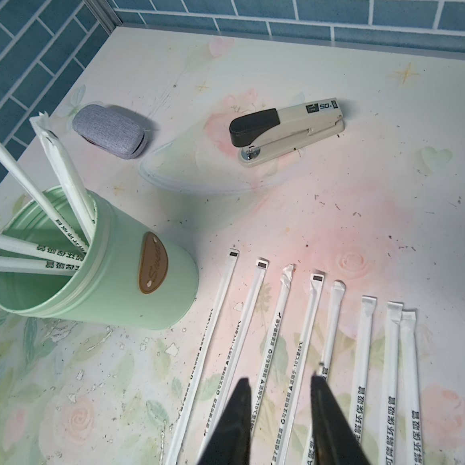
From the gripper, is the mint-green storage container at pixel (132, 285) toward the right or left edge of the image? Left.
Euclidean distance to the gripper's fingertips: which is smaller, that of the stapler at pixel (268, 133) or that of the brown oval label? Name the object. The brown oval label.
To put the stapler at the mint-green storage container at pixel (132, 285), which way in the frame must it move? Answer with up or down. Down.
Determine whether a 200 mm forward translation of the gripper moves the fingertips beyond the point level with the mint-green storage container at pixel (132, 285). Return a boolean. True
